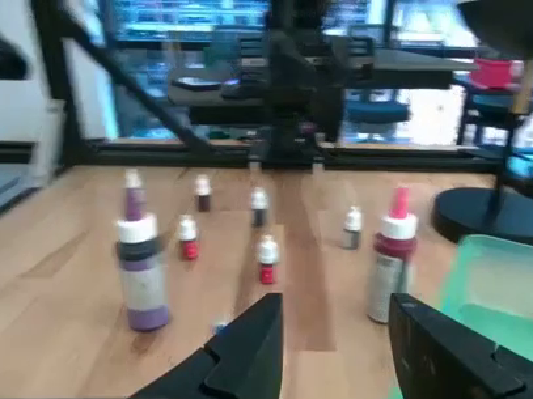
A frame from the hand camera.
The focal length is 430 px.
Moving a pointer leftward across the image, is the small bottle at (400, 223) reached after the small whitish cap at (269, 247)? no
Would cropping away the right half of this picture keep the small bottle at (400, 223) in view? no
